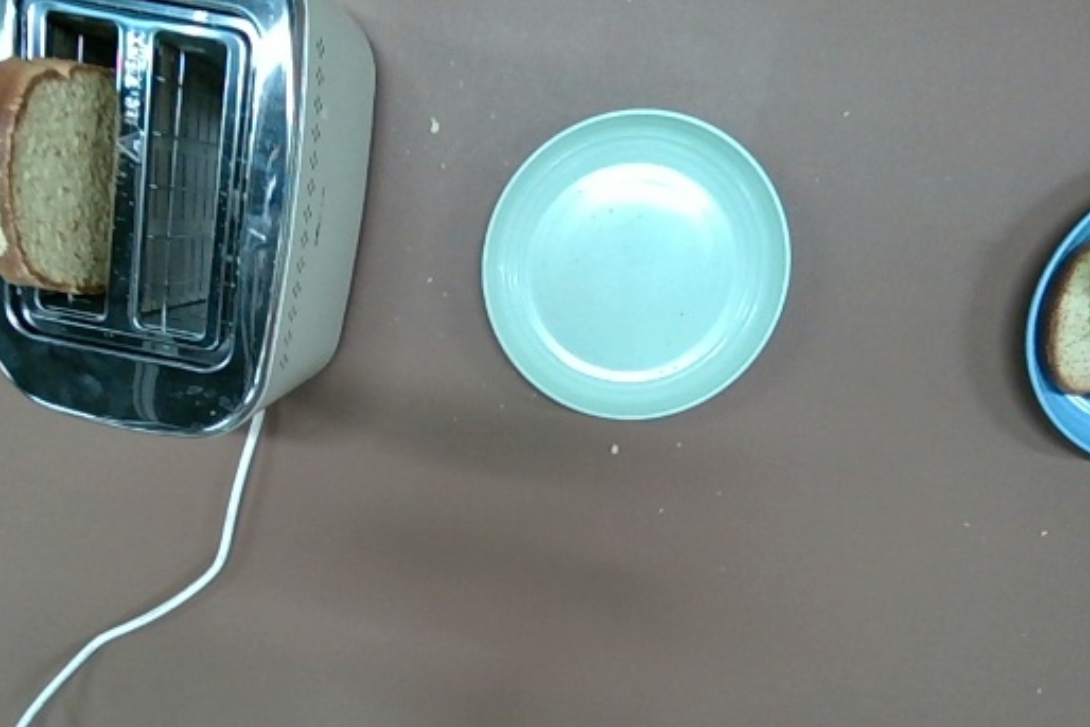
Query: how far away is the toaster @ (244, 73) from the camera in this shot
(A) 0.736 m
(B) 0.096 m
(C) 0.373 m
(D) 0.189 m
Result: (C) 0.373 m
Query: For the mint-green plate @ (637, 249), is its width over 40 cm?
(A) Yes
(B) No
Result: (B) No
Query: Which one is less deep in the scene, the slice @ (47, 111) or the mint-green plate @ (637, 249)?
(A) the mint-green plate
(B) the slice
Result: (B) the slice
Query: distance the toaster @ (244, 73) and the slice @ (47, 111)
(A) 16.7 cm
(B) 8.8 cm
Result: (B) 8.8 cm
